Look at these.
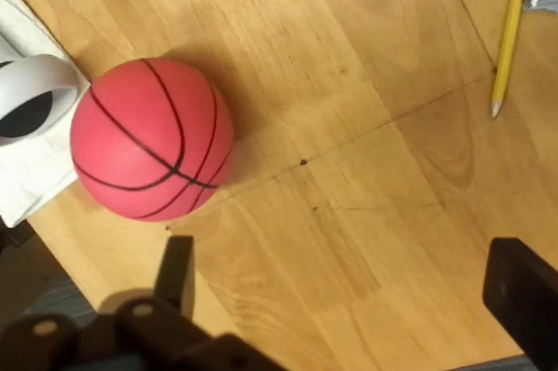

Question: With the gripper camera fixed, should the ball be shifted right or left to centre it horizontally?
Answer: Right

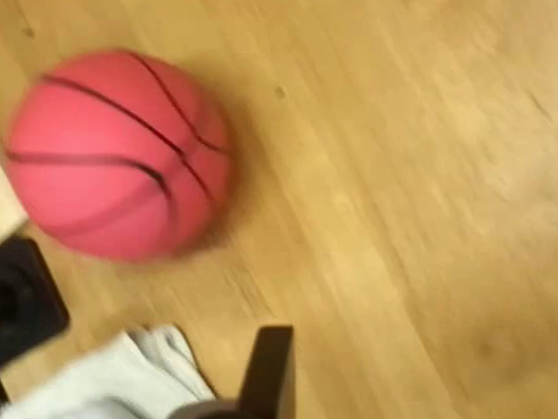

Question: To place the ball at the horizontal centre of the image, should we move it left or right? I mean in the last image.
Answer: Right

